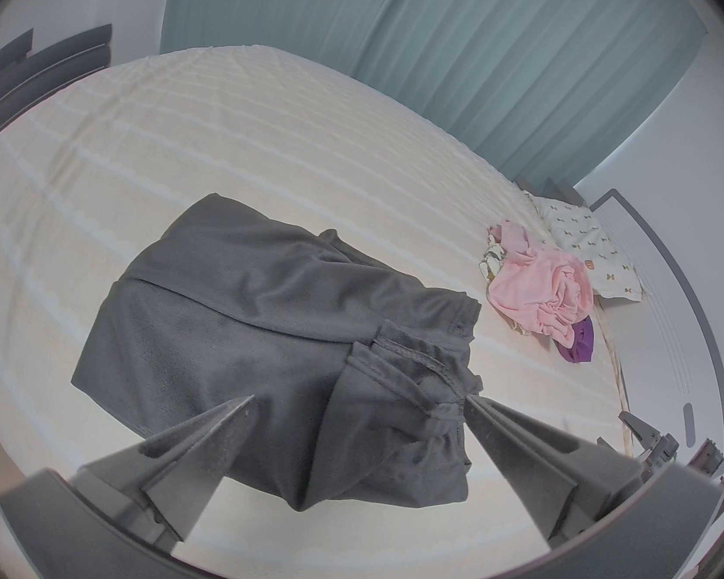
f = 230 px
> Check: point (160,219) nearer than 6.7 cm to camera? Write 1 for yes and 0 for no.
0
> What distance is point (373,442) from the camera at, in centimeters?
about 13.8 cm
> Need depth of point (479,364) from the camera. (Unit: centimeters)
about 24.7 cm
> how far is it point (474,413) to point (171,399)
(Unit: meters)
about 0.163 m
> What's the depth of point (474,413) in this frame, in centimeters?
about 7.9 cm
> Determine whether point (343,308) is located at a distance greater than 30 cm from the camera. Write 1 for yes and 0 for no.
0
